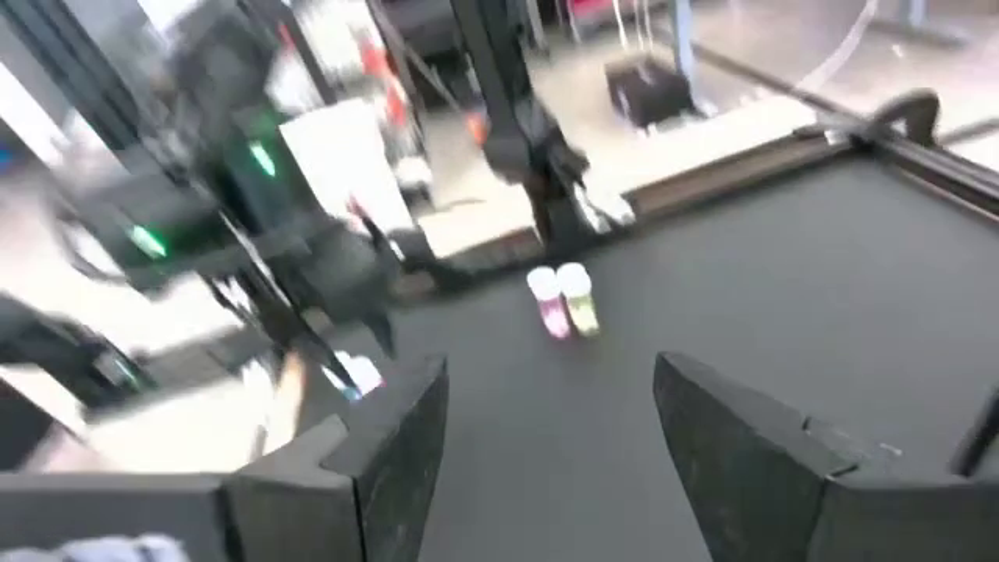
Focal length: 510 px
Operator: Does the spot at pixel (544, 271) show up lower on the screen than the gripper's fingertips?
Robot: No.
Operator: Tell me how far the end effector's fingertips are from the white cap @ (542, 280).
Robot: Close to 36.7 cm.
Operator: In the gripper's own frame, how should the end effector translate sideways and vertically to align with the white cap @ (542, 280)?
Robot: Go 2.6 cm right and 10.8 cm down.
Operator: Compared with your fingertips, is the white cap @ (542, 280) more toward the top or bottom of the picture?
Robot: The white cap @ (542, 280) is nearer the top of the picture than the fingertips.
